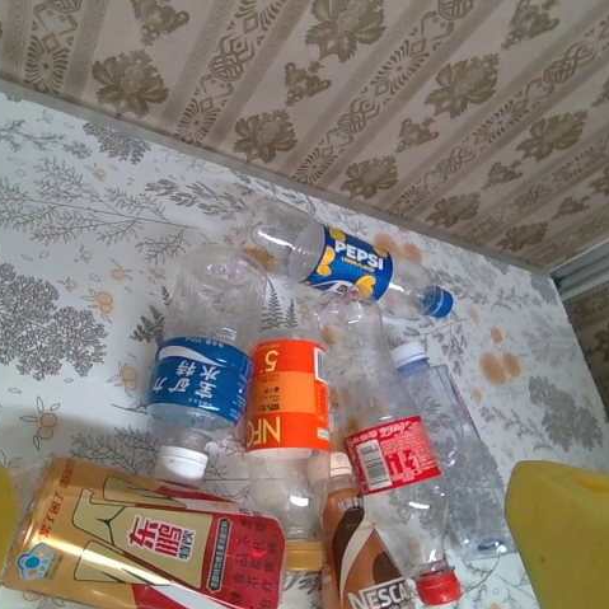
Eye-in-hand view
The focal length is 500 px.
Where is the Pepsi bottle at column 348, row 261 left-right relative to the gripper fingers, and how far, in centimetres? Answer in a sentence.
Measured sideways from the fingers, the position of the Pepsi bottle at column 348, row 261 is 8.2 cm right.
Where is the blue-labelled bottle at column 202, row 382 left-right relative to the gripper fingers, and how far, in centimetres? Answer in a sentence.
Measured sideways from the fingers, the position of the blue-labelled bottle at column 202, row 382 is 3.2 cm left.
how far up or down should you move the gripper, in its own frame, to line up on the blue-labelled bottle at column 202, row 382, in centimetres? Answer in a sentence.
In the gripper's frame, the vertical correction needed to align with the blue-labelled bottle at column 202, row 382 is 10.2 cm down.
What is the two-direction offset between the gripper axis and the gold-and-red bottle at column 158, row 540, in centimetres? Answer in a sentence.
To line the gripper up with the gold-and-red bottle at column 158, row 540 in its own frame, it should move 4.8 cm left and 14.1 cm down.
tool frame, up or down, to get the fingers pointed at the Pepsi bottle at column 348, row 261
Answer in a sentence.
In the gripper frame, pointing straight at the Pepsi bottle at column 348, row 261 requires the gripper to move down.
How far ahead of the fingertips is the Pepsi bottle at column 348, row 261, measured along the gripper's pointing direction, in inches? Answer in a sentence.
The axial distance from the jaws to the Pepsi bottle at column 348, row 261 is 13.1 in.
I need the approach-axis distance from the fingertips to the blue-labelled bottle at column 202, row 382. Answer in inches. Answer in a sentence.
Measured along the approach axis, the fingertips are short of the blue-labelled bottle at column 202, row 382 by 7.2 in.
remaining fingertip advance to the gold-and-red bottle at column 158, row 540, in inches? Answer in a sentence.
Projected onto the approach axis, the distance from the fingertips to the gold-and-red bottle at column 158, row 540 comes to 4.0 in.
